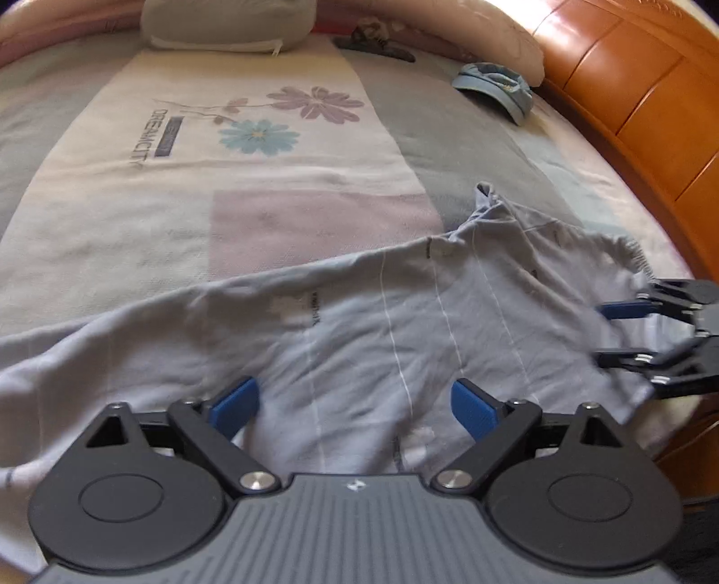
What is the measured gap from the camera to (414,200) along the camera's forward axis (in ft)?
0.86

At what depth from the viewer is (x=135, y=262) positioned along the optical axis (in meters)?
0.16

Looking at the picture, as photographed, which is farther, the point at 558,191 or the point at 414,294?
the point at 558,191

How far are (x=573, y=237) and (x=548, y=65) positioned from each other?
38.04 inches

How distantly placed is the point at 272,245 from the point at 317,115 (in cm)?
19.7

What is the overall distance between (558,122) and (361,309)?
85.0cm

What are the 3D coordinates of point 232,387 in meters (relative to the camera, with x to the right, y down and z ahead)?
(-0.049, 0.033, 0.123)

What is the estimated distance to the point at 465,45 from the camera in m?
0.64

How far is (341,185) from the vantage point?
0.25 meters

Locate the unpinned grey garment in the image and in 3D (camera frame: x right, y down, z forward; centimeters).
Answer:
(359,324), at (0.2, 1.1, 17.8)

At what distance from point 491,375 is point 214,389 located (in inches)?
6.04

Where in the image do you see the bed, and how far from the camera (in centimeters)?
(112, 202), 18.1 centimeters

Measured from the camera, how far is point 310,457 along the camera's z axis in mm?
137

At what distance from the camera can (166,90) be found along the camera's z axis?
27.8 cm

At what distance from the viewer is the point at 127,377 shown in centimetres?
12.9

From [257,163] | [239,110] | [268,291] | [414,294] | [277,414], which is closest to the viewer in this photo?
[277,414]

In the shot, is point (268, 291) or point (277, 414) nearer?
point (277, 414)

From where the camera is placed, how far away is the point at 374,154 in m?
0.29

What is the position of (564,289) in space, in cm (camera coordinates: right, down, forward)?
(18.3, -1.3, 25.4)
